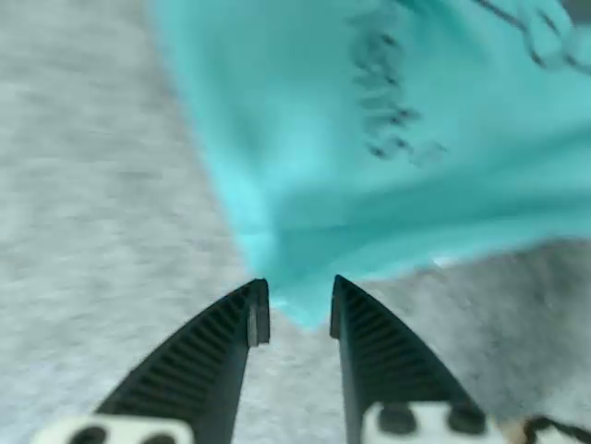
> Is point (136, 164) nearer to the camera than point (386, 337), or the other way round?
point (386, 337)
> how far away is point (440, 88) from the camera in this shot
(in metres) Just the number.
0.155
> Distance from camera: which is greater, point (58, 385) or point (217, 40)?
point (58, 385)
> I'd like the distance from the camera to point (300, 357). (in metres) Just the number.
0.208
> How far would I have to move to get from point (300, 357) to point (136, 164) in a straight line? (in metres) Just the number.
0.119
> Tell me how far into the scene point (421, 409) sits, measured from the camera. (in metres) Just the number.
0.076
